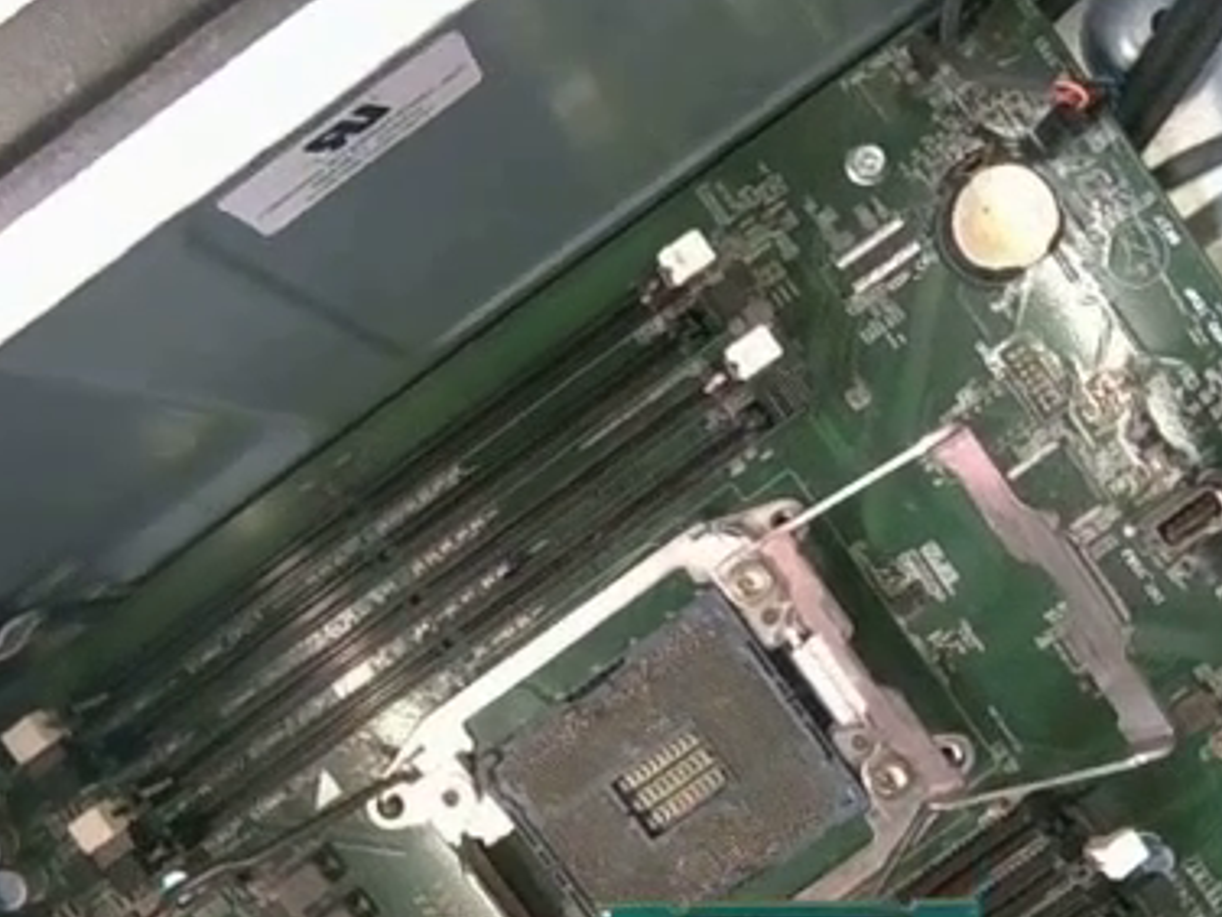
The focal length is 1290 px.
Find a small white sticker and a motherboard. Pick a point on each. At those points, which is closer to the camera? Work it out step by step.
Small white sticker: at (440, 73), depth: about 13.5 cm
Motherboard: at (882, 534), depth: about 25.1 cm
Depths: 13.5 < 25.1
Closer: small white sticker
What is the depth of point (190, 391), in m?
0.176
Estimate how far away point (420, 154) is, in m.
0.152
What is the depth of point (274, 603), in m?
0.249
